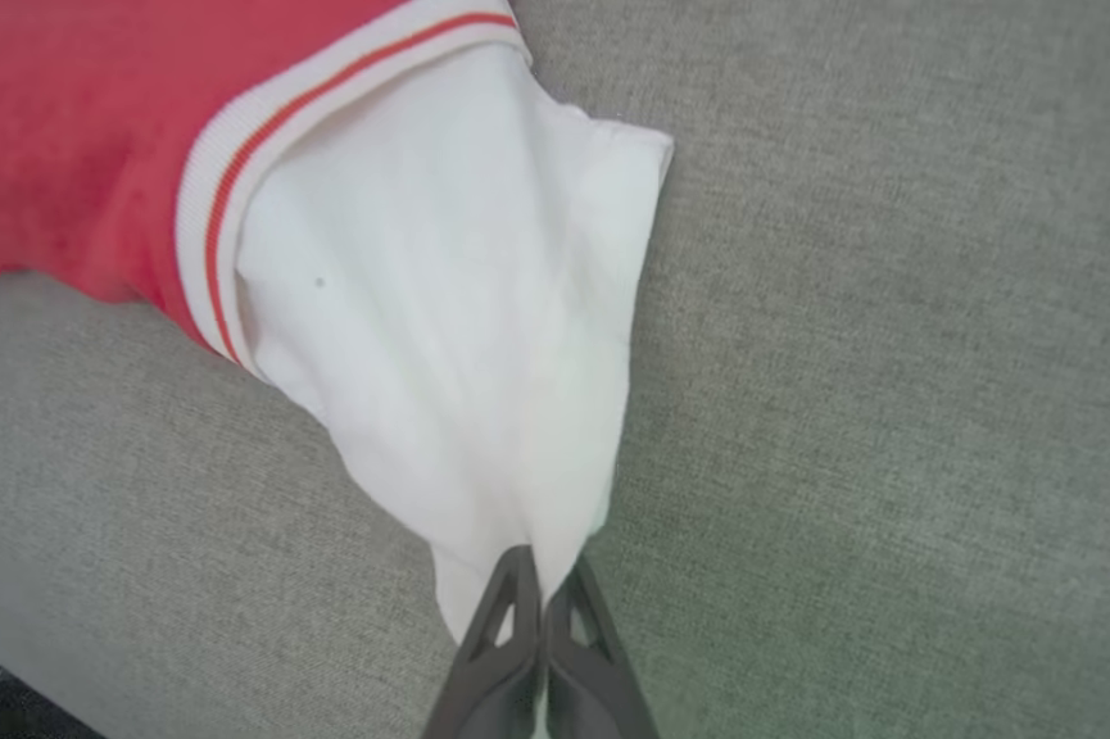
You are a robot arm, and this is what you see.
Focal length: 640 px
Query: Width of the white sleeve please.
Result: 78mm
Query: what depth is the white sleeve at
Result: 120mm
